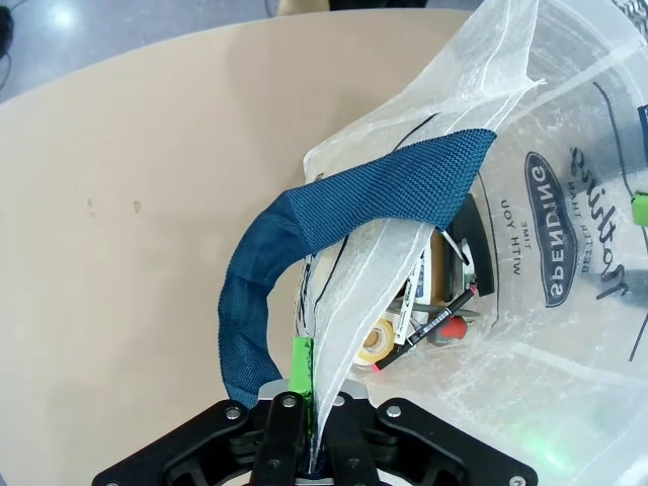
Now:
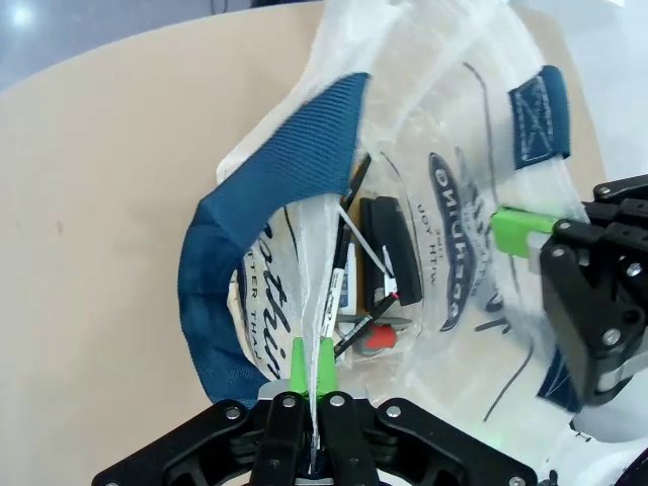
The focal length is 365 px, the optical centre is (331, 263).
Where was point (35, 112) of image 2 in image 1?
[115, 91]
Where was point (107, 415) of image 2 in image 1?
[172, 397]
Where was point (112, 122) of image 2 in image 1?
[199, 106]
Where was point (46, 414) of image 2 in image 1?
[103, 394]
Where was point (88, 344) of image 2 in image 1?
[160, 323]
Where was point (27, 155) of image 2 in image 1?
[106, 132]
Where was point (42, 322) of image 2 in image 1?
[110, 298]
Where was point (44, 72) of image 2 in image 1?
[123, 53]
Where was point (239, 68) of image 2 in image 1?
[324, 65]
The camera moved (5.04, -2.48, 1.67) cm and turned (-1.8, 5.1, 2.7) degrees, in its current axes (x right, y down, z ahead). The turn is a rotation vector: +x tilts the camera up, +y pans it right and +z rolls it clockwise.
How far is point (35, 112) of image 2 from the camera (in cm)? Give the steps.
In image 1: (115, 91)
Lens distortion: too large to triangulate
Depth ≈ 29.9 cm
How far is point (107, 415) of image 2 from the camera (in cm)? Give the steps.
In image 1: (172, 397)
Lens distortion: too large to triangulate
Depth ≈ 33.5 cm
